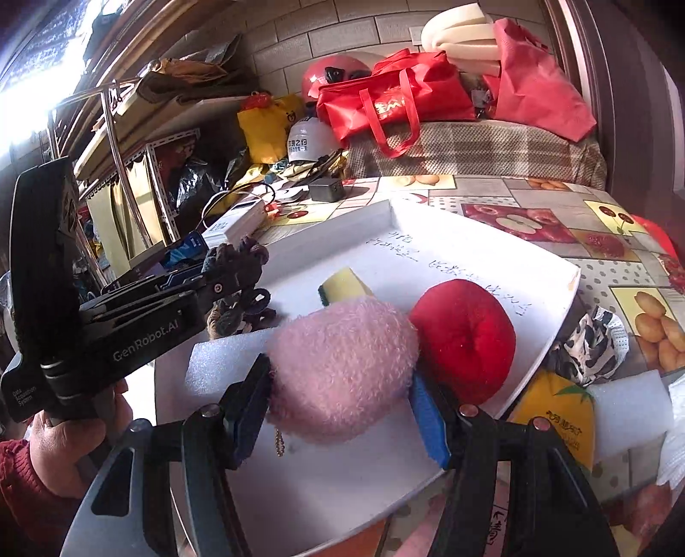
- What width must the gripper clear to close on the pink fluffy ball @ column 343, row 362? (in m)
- 0.055 metres
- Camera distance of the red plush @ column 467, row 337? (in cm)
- 11.6 centimetres
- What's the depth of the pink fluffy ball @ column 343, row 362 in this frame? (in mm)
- 95 millimetres
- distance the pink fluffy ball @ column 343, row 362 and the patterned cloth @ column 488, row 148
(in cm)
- 66.2 centimetres
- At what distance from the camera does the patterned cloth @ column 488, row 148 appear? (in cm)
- 50.1 centimetres
